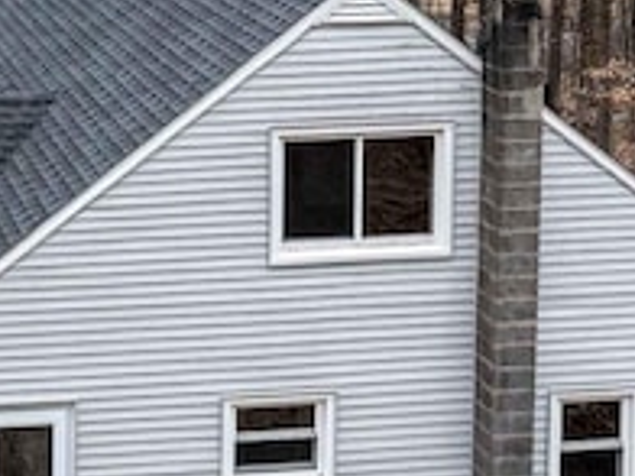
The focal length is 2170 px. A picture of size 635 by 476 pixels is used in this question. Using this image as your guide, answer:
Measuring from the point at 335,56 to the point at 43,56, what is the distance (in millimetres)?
4201

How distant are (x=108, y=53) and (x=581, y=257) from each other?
421 centimetres

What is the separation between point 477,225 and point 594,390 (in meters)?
1.51

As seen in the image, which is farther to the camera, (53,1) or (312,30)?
(53,1)

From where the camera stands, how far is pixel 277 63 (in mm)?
14750

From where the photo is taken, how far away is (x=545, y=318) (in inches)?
607

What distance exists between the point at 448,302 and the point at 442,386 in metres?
0.61

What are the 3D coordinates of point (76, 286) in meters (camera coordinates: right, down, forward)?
(-1.61, 0.33, 14.60)

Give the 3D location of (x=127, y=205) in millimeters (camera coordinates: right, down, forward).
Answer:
(-1271, -217, 14638)

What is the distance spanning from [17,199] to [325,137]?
2230 millimetres

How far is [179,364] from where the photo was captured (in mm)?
14854

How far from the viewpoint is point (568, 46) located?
158 ft

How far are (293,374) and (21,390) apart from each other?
1.89m

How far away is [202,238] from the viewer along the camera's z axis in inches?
583

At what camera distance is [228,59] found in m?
15.1

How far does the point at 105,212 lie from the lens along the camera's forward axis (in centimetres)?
1460

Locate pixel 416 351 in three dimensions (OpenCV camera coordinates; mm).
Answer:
(699, 802, 15360)

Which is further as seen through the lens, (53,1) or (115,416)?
(53,1)

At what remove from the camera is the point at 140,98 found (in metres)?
15.6

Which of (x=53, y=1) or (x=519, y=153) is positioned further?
(x=53, y=1)

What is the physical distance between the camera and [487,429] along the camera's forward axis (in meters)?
15.2
